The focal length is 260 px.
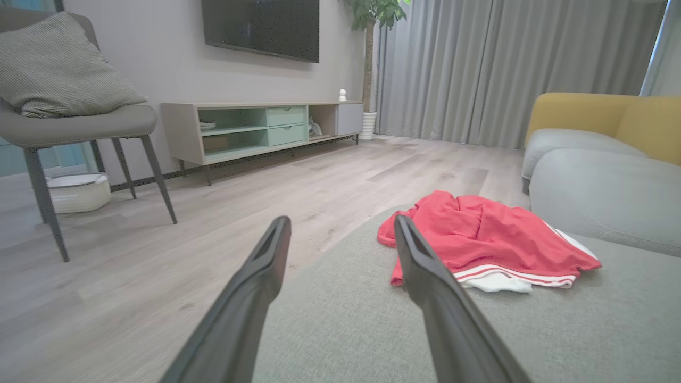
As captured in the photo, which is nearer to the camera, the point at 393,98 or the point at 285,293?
the point at 285,293

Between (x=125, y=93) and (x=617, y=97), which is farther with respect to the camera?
(x=617, y=97)

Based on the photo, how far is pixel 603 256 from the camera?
0.34 metres

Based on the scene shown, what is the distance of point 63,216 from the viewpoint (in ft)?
4.16

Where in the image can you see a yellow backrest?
(601, 114)

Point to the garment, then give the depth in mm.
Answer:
(490, 242), 334 mm

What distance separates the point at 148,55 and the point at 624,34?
13.682 ft

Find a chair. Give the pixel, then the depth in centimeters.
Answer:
(74, 122), 88.1 centimeters

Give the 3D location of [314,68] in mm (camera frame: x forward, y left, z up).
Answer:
(2713, 278, 1415)

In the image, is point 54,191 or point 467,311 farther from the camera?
point 54,191

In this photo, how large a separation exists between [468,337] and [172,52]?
215.4 cm

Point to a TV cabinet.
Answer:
(256, 125)

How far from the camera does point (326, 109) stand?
106.04 inches

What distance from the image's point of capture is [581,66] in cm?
264.8

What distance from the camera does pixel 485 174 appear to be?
2.06 m

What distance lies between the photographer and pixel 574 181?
2.643 ft

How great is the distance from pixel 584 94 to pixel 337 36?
2.49 metres

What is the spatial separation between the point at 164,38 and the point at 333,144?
1.87 metres

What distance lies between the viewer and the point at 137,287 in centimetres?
82.4

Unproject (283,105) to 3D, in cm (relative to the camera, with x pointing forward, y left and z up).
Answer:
(201.2, 44.4, 75.7)

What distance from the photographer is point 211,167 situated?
2.07 m
